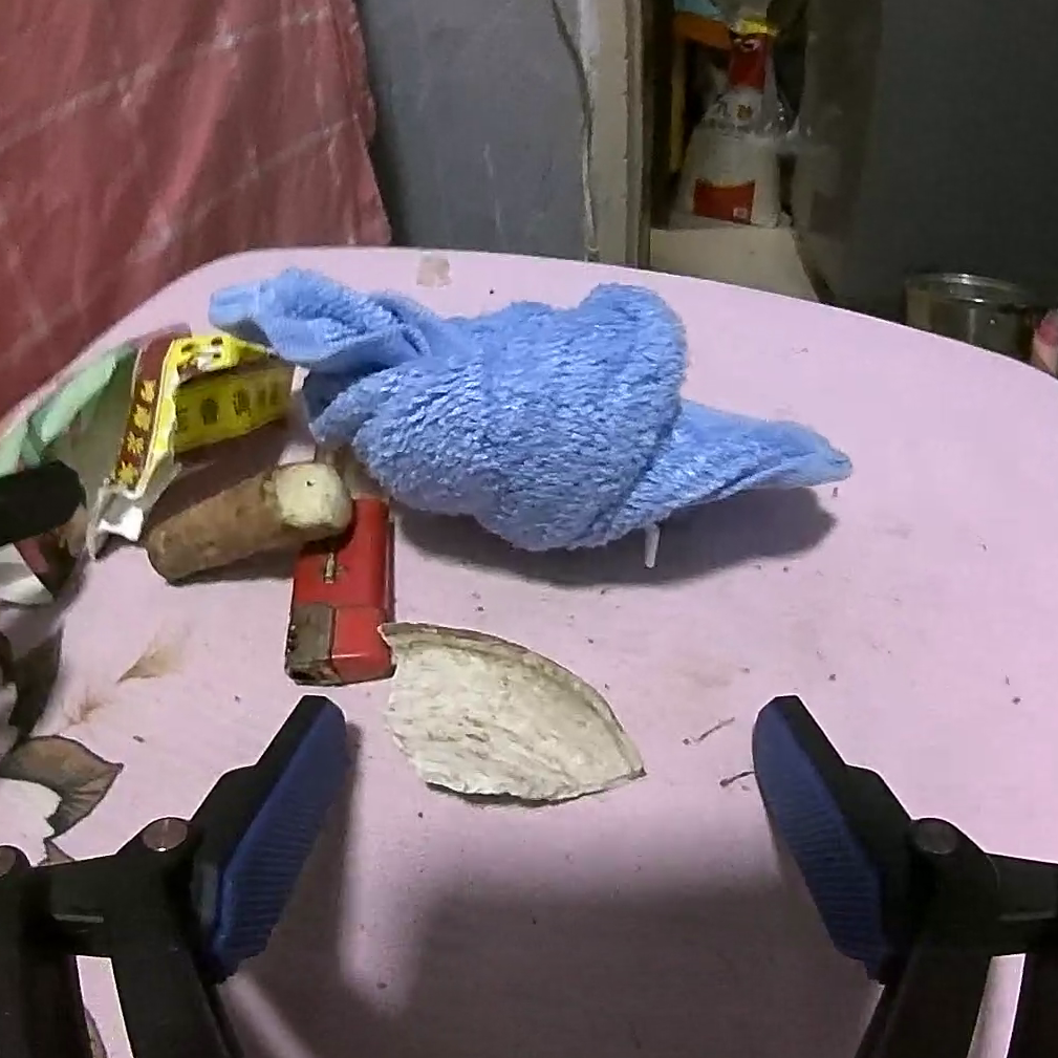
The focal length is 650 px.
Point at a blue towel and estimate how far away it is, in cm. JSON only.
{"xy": [539, 419], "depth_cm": 11.7}
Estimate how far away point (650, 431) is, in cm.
11.8
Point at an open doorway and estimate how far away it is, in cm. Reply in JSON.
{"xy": [864, 42], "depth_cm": 68.5}
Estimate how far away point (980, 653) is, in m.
0.123
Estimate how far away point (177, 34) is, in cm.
26.1
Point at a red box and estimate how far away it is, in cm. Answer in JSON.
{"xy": [345, 602], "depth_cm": 13.4}
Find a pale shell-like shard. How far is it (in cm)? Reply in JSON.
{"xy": [508, 724], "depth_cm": 12.0}
